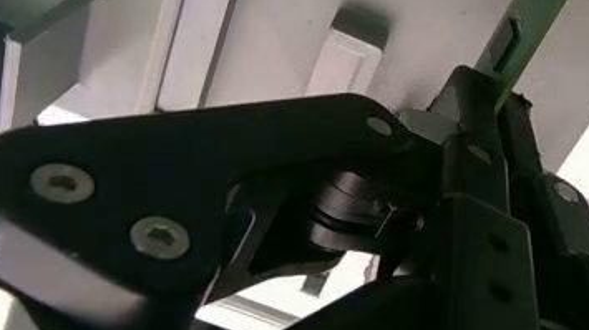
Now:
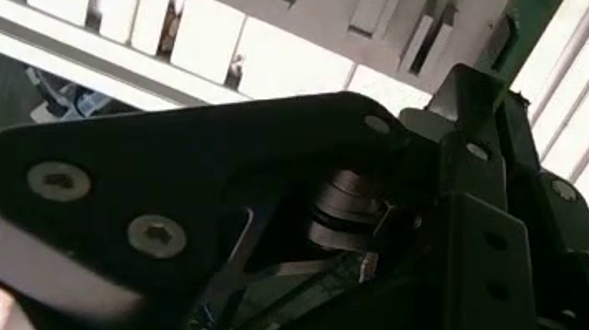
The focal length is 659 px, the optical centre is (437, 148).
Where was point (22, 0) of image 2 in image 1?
out of view
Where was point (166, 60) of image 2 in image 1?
hidden
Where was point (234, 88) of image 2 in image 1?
hidden
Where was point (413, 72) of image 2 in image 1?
hidden
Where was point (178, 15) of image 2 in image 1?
hidden
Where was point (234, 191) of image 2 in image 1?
on the gripper
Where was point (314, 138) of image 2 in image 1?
on the gripper
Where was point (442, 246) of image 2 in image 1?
on the gripper
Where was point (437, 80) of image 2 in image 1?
hidden
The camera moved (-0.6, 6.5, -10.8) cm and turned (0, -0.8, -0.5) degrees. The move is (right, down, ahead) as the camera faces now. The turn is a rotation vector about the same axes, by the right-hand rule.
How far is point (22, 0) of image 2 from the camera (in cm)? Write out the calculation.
In image 1: out of view, so can't triangulate
Depth ≈ 35.3 cm
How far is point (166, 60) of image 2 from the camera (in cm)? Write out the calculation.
In image 1: hidden, so can't triangulate
Depth ≈ 36.8 cm
